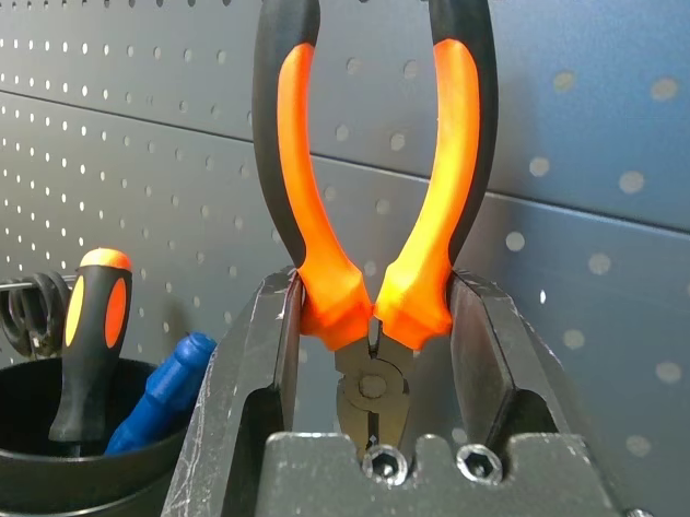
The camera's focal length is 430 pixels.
Prompt: How far does the camera sit from pixel 422,92? Use a full sentence.
Response: Along the camera's viewing axis, pixel 422,92 is 5.9 in out.

Prompt: How far away from the viewer does pixel 373,313 sit? Use a full sentence.
Response: Looking through the camera, pixel 373,313 is about 5.2 in away.

Prompt: Is distance camera to pixel 95,306 smaller than 3 in?
Response: no

